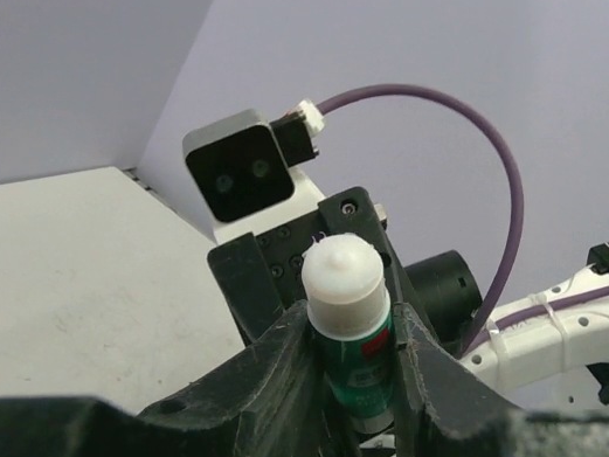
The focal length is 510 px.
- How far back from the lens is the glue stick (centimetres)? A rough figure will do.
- about 11cm
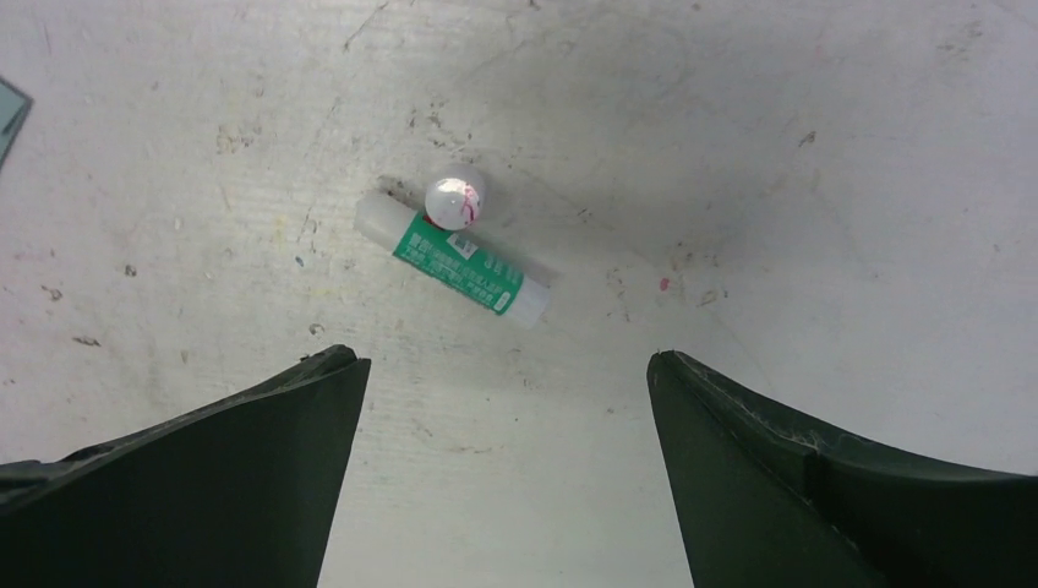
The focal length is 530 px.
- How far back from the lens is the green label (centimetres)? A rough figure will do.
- about 20cm
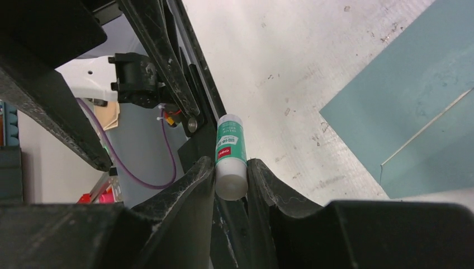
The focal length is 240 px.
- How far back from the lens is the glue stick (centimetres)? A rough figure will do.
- about 13cm
